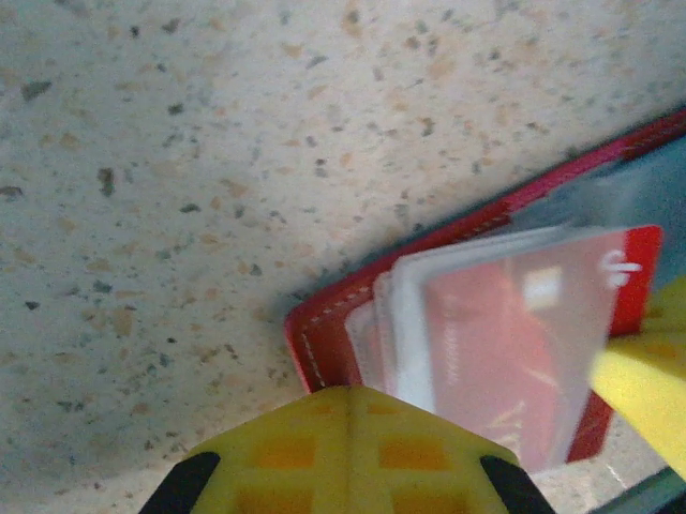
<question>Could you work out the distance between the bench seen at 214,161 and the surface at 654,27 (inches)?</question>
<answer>I get 4.4 inches.</answer>
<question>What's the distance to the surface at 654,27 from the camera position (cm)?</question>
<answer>About 10.1 centimetres from the camera.</answer>
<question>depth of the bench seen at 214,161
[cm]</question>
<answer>6.9 centimetres from the camera.</answer>
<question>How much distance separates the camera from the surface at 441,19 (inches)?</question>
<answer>3.0 inches, roughly.</answer>
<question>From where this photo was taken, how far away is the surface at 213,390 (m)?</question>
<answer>Maybe 0.086 metres.</answer>
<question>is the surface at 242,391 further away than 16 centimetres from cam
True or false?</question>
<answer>False.</answer>
